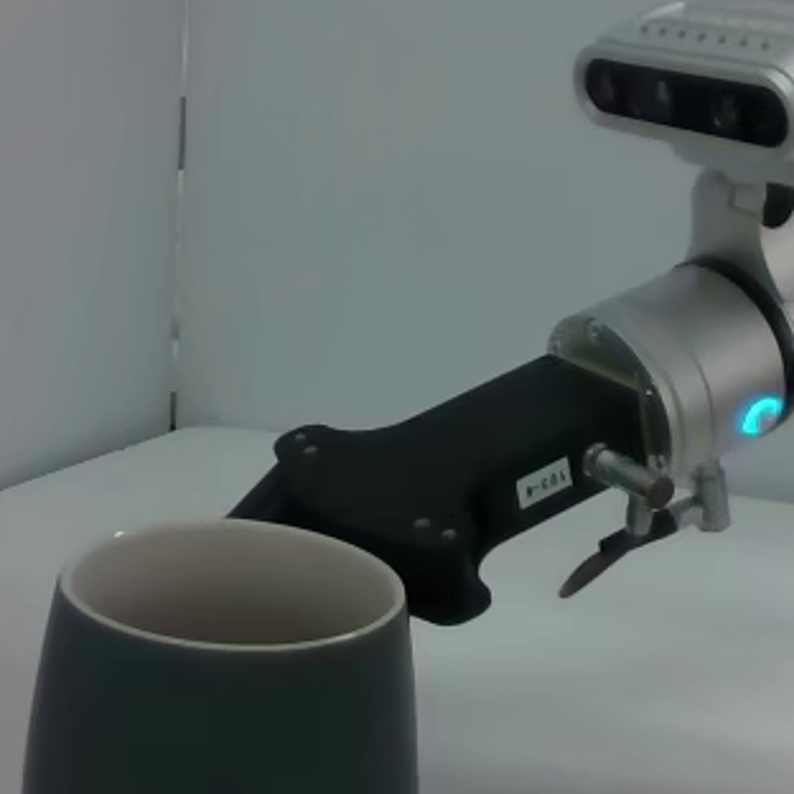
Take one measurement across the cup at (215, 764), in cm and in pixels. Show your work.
Real size: about 8.9 cm
Endpoints: (26, 764), (416, 764)
Size in the image = 416 - 26 = 390 px
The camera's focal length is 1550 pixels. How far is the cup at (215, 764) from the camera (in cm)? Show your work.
Depth = focal length * real size / size in the image = 1550 * 8.9 / 390 = 35.4 cm
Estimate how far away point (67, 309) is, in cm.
84.6
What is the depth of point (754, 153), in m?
0.40
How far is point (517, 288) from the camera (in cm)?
88.4
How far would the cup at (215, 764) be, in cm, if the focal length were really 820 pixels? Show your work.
Depth = focal length * real size / size in the image = 820 * 8.9 / 390 = 18.7 cm
